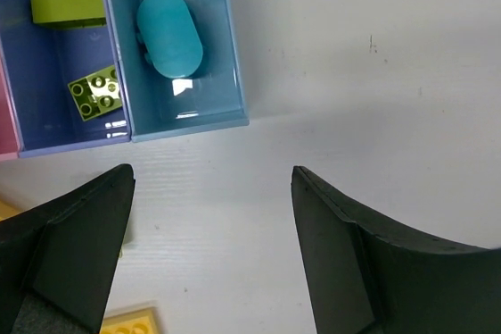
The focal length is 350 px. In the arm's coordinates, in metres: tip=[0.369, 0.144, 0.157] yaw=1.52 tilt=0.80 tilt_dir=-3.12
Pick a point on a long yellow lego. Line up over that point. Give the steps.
Long yellow lego: at (134, 328)
Going straight down, the gripper lands at: (231, 138)
Gap right in the picture ≈ -0.082 m
Gap up in the picture ≈ -0.165 m
Picture right, in the arm's axes = (cos(yaw), sin(yaw)) = (cos(1.52), sin(1.52)) = (0.051, 0.999)
Picture up, in the arm's axes = (-sin(yaw), cos(yaw)) = (-0.999, 0.051)
Move = gap right × picture right + gap up × picture up = -0.082 × (0.051, 0.999) + (-0.165) × (-0.999, 0.051) = (0.161, -0.090) m
Target = tip + move = (0.369, 0.144) + (0.161, -0.090) = (0.530, 0.054) m
Length of the move = √(0.161² + (-0.090)²) = 0.184 m
Lined up before moving (within 0.02 m)? 0.184 ≥ 0.02, so no
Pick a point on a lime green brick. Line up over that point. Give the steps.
Lime green brick: at (96, 95)
Going straight down, the gripper lands at: (231, 138)
Gap right in the picture ≈ -0.101 m
Gap up in the picture ≈ 0.034 m
Picture right, in the arm's axes = (cos(yaw), sin(yaw)) = (cos(1.52), sin(1.52)) = (0.051, 0.999)
Picture up, in the arm's axes = (-sin(yaw), cos(yaw)) = (-0.999, 0.051)
Move = gap right × picture right + gap up × picture up = -0.101 × (0.051, 0.999) + 0.034 × (-0.999, 0.051) = (-0.039, -0.099) m
Target = tip + move = (0.369, 0.144) + (-0.039, -0.099) = (0.330, 0.045) m
Length of the move = √((-0.039)² + (-0.099)²) = 0.106 m
Lined up before moving (within 0.02 m)? 0.106 ≥ 0.02, so no
